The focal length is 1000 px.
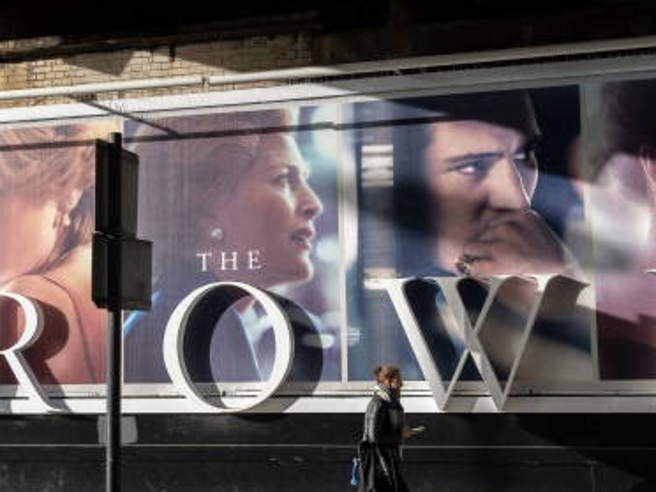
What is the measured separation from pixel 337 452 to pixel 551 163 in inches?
129

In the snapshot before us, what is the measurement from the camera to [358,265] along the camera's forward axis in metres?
9.35

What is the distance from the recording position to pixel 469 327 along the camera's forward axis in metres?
8.91

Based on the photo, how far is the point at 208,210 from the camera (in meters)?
9.76

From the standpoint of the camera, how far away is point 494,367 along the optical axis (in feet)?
29.2

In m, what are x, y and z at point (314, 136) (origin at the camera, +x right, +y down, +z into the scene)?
(-0.13, -1.05, 9.57)

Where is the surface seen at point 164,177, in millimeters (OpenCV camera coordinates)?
(-1625, -685, 9908)

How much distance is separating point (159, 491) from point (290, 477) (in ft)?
4.33

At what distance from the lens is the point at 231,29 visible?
1049 cm

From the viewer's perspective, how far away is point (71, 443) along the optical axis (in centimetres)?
982

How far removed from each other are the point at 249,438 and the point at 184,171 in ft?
8.76

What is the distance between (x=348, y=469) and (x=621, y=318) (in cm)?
281

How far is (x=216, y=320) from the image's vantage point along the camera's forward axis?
9587 mm

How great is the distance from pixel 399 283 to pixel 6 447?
4282mm

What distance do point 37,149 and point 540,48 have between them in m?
5.11

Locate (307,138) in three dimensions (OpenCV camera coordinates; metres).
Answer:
(-0.20, -1.04, 9.59)

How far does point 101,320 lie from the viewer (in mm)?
9866

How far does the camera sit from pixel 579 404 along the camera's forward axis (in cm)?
873
